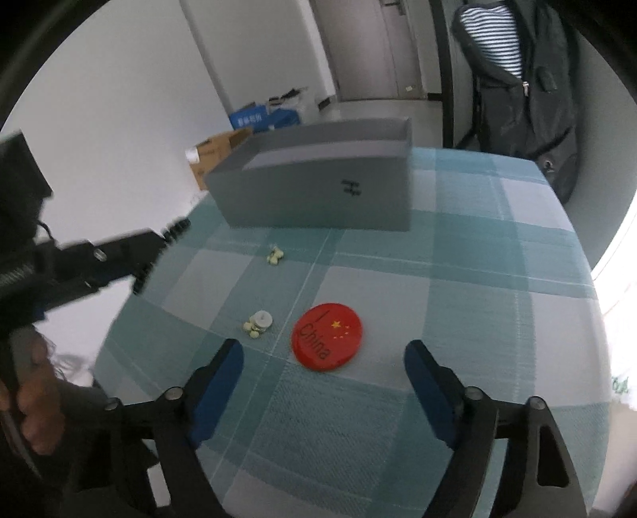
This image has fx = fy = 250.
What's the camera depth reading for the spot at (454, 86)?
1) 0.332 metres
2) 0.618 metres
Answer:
2) 0.618 metres
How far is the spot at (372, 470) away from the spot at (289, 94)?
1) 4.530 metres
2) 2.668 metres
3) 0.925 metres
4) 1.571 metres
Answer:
4) 1.571 metres
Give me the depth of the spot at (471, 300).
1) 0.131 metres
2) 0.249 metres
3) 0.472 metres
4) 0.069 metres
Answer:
1) 0.131 metres
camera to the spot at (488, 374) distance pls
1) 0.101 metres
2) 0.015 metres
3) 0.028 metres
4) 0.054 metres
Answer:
1) 0.101 metres
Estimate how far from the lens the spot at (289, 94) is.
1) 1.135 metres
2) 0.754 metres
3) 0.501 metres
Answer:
1) 1.135 metres
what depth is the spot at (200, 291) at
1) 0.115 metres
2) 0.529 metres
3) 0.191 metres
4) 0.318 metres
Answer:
3) 0.191 metres
